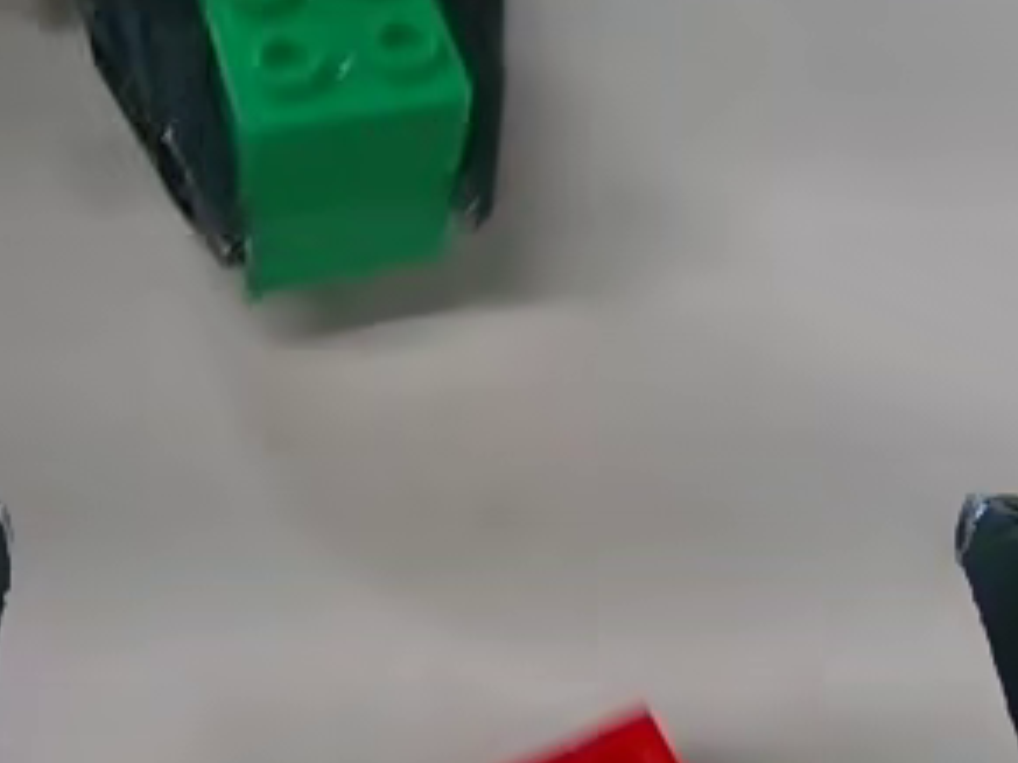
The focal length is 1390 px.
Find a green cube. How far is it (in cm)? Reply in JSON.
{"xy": [348, 85], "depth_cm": 18.2}
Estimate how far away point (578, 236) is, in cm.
23.2
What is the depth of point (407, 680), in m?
0.192
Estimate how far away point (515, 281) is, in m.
0.227
